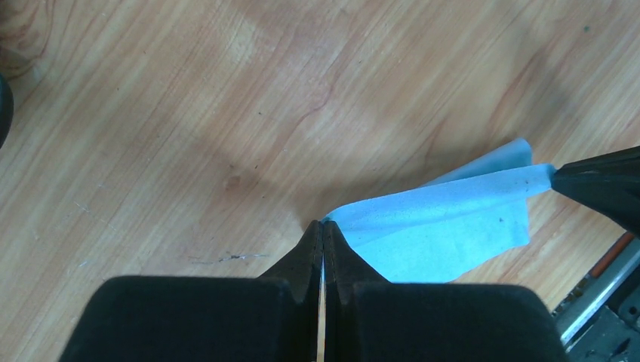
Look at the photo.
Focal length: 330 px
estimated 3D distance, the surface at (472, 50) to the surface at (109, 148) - 7.3 inches
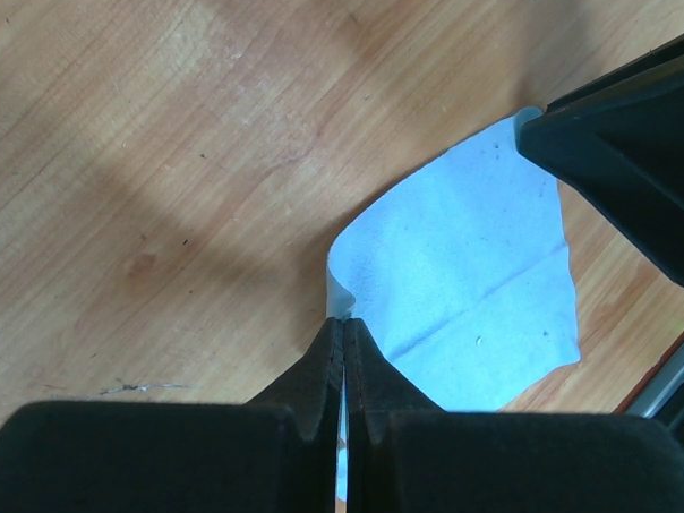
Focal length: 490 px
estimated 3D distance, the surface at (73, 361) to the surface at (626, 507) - 6.1 inches
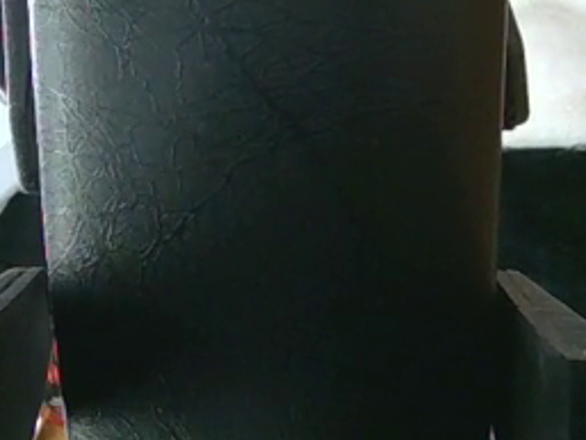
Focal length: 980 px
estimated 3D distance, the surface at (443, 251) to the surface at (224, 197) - 1.1 inches
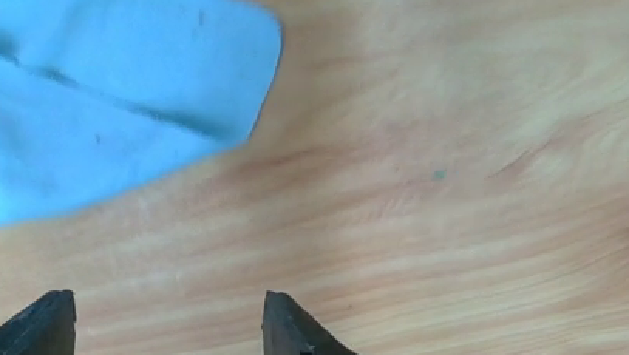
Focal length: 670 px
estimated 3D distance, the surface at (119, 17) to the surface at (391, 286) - 4.8 inches
